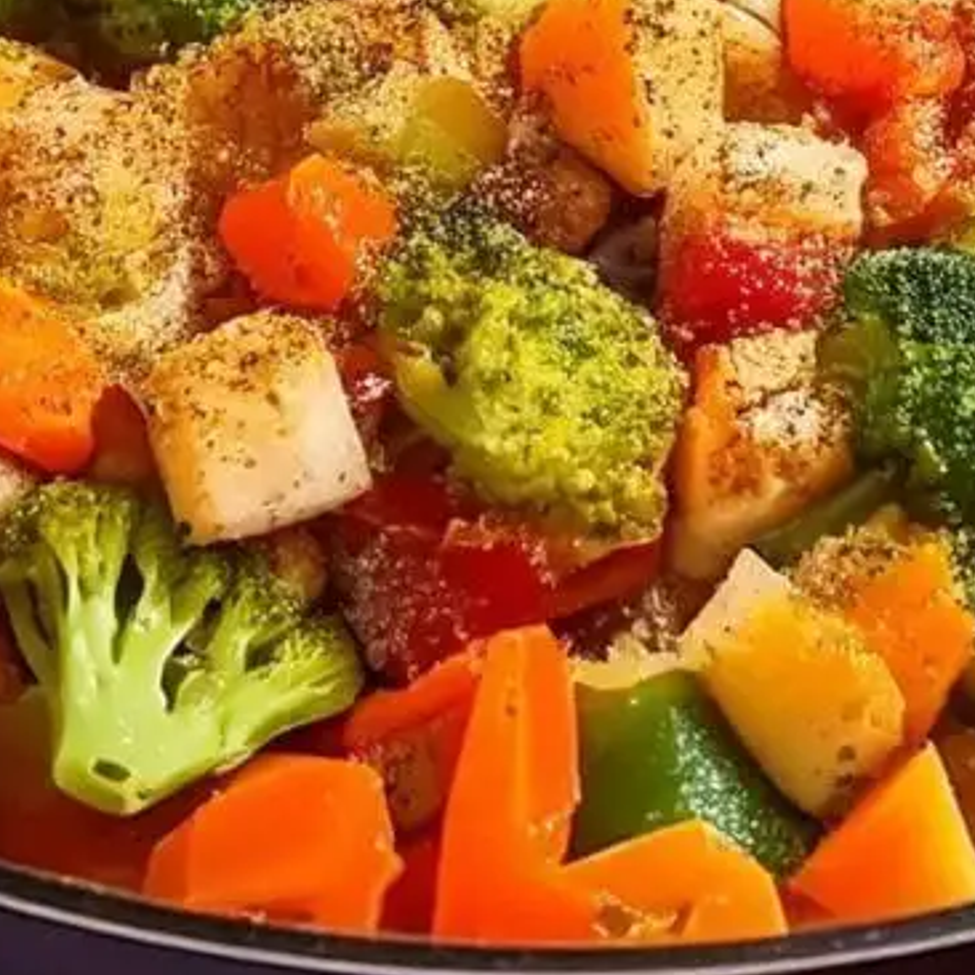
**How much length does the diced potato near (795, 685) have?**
about 2.9 cm

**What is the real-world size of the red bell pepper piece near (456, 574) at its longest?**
about 3.9 cm

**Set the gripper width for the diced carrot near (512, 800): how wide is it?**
about 1.5 cm

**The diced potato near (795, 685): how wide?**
about 1.9 cm

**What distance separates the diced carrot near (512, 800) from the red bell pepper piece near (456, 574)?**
about 4.0 cm

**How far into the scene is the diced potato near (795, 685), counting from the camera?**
about 54.6 cm

